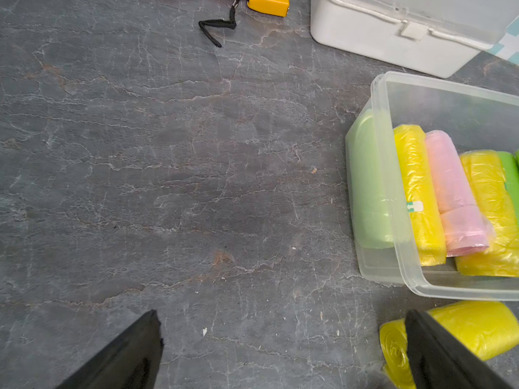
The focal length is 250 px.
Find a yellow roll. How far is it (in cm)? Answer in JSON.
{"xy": [409, 135], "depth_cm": 28.6}
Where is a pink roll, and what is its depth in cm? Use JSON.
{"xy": [466, 226], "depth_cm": 25.4}
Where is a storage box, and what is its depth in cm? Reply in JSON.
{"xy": [486, 120], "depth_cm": 31.1}
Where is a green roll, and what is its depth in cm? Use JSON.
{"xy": [513, 181], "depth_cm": 29.8}
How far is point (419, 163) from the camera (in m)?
0.276
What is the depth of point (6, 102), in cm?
23.8
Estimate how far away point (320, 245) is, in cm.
26.8
